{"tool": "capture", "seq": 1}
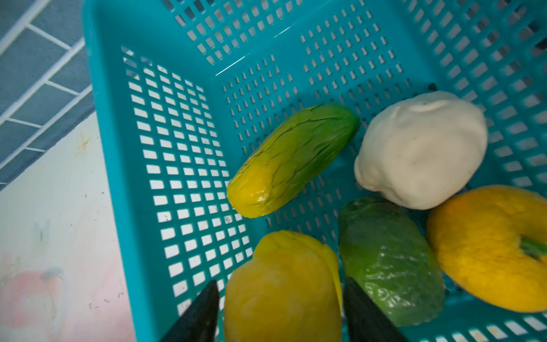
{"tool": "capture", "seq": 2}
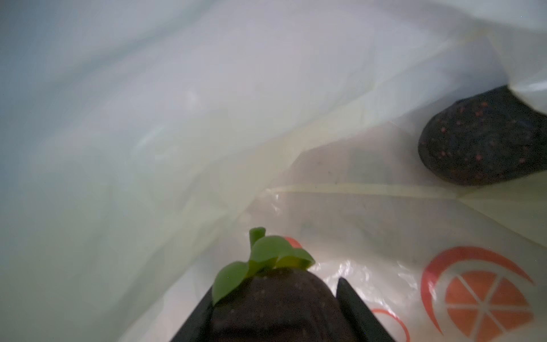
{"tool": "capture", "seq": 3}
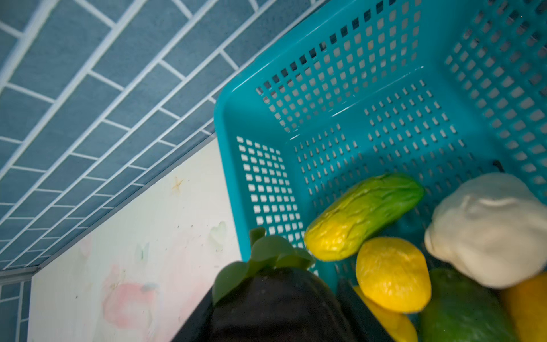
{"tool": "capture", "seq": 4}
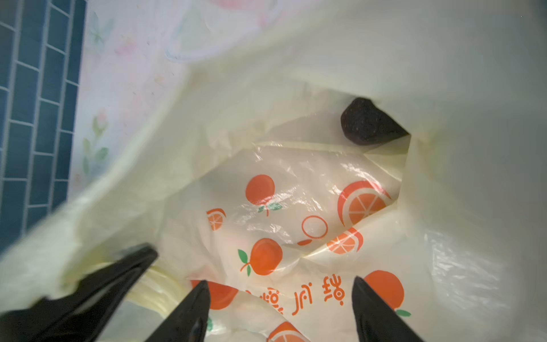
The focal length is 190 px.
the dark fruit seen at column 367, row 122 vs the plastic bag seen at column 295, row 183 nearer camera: The dark fruit.
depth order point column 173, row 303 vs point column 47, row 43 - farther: Point column 47, row 43.
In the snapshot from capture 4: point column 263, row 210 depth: 28.9 centimetres.
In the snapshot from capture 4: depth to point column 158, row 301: 14.6 centimetres.
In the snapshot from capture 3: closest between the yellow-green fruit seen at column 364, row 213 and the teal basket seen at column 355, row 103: The yellow-green fruit.
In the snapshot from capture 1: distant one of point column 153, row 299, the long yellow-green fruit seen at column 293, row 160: The long yellow-green fruit seen at column 293, row 160.
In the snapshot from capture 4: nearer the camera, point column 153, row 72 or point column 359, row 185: Point column 359, row 185.
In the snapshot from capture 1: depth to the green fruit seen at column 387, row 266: 11.3 centimetres.
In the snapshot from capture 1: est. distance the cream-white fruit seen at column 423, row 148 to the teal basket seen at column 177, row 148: 16.8 centimetres.
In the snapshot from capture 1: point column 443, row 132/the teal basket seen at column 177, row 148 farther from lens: The teal basket seen at column 177, row 148.
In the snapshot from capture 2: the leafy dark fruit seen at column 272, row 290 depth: 7.0 centimetres.
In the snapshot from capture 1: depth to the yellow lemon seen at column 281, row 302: 7.7 centimetres.
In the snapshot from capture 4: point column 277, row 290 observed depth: 22.9 centimetres.
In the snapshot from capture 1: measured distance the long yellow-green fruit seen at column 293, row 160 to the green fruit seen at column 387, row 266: 8.6 centimetres.
